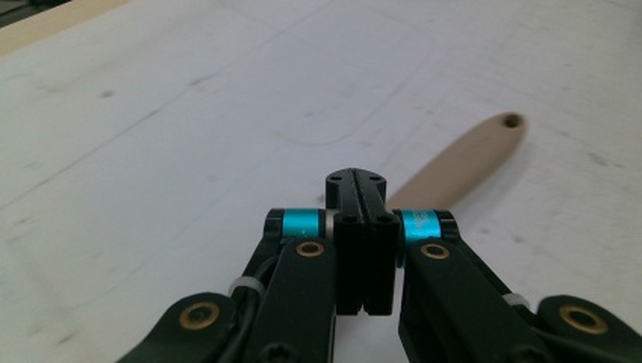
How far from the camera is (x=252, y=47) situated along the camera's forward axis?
22.9 centimetres

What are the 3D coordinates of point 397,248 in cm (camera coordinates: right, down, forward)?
(1.8, 1.6, 7.6)

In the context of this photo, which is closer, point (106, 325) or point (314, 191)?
point (106, 325)

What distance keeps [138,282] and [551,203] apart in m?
0.185

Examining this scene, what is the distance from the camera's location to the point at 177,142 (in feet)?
0.573

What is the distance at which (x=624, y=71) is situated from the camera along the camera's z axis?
212 millimetres

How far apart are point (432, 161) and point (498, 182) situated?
3.3cm

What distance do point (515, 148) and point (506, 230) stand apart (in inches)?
2.03

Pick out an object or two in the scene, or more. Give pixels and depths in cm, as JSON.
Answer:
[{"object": "wooden handle", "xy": [458, 156], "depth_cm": 16.0}]

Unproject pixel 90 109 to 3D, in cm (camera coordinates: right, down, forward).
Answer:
(-13.4, -4.2, 19.0)

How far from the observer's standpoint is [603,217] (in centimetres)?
14.8

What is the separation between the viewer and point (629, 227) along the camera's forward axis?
0.474ft

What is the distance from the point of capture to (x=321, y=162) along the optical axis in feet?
0.548

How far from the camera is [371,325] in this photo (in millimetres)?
119

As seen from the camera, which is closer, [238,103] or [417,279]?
[417,279]

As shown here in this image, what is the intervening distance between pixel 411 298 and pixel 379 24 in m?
0.231

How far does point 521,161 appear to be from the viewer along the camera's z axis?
168mm

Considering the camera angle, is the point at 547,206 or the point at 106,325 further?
the point at 547,206
